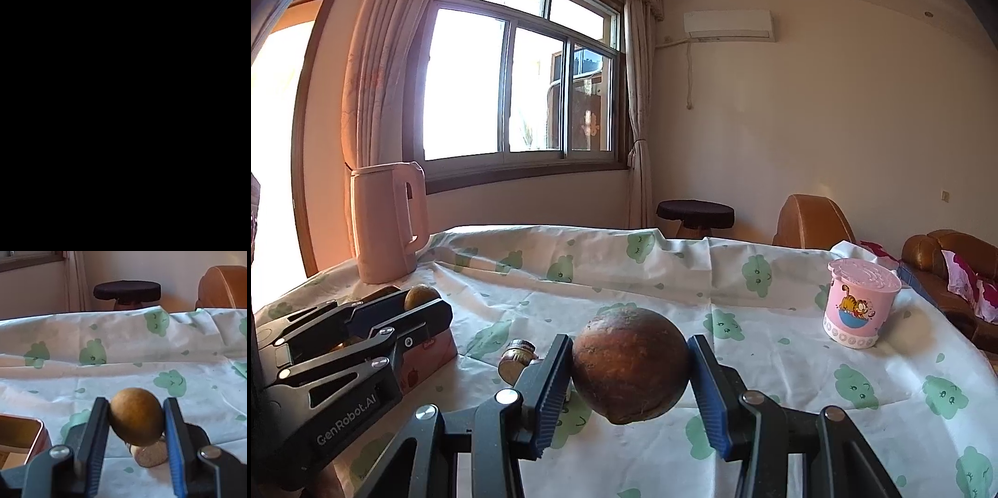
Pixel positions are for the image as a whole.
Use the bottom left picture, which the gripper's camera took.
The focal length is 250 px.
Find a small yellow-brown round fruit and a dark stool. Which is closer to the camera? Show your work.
Small yellow-brown round fruit: pixel (137, 415), depth ≈ 10.4 cm
Dark stool: pixel (127, 292), depth ≈ 201.8 cm
Compare the depths: 10.4 < 201.8
Closer to the camera: small yellow-brown round fruit
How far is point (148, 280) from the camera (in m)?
2.491
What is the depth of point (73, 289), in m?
2.290
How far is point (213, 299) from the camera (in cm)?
159.9
